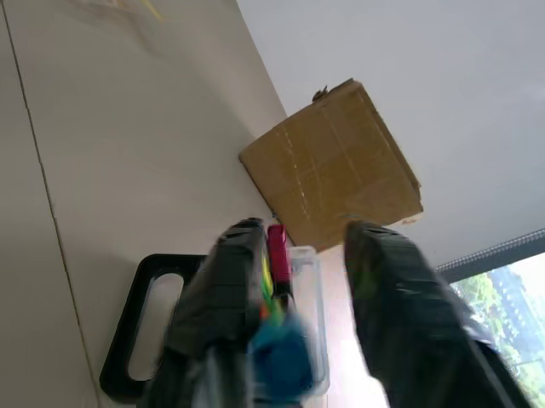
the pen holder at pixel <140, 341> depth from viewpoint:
0.165 m
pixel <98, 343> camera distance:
0.160 m
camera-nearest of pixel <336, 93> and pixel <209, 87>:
pixel <336, 93>
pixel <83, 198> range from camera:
0.192 m
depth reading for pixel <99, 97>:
0.244 m
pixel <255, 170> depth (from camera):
0.362 m
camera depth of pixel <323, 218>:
0.361 m
